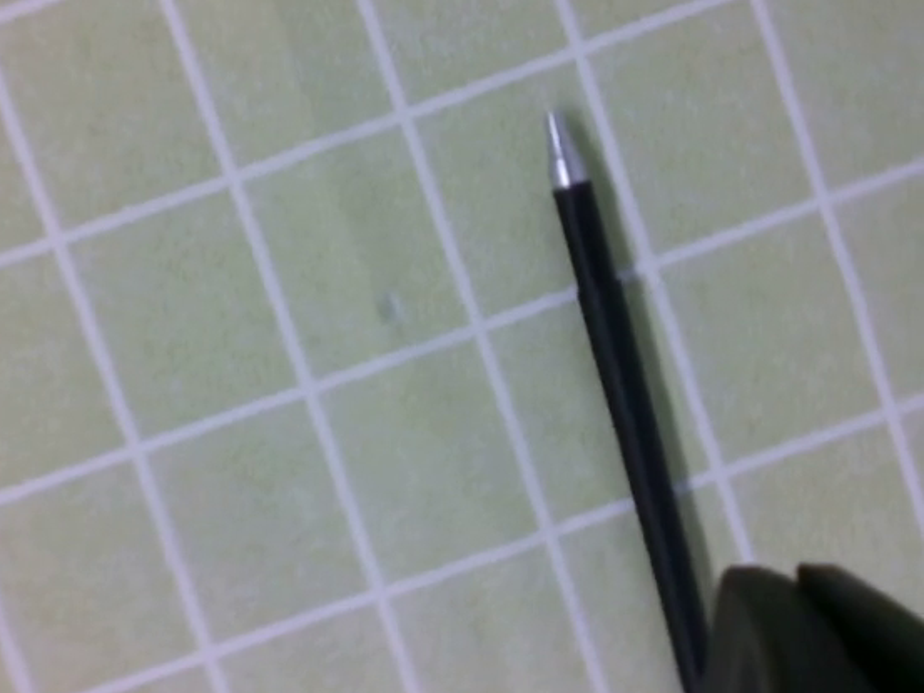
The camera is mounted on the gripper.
Question: How much length does the pen at 602,301 have (cm)? Reply in plain English.
Answer: Probably 13.1 cm.

Question: how far away is the pen at 602,301 from the camera in this shot
In cm, please. Reply in plain English.
Answer: 21.8 cm, roughly.

